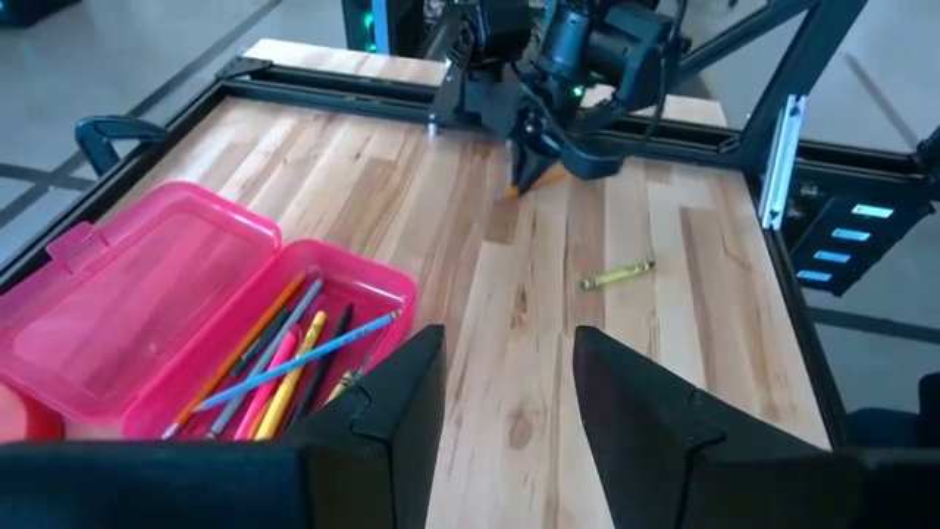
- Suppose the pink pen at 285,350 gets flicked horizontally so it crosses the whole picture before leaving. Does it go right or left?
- Right.
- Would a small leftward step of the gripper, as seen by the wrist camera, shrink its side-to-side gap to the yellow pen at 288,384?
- Yes.
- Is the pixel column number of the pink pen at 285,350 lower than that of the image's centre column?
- Yes.
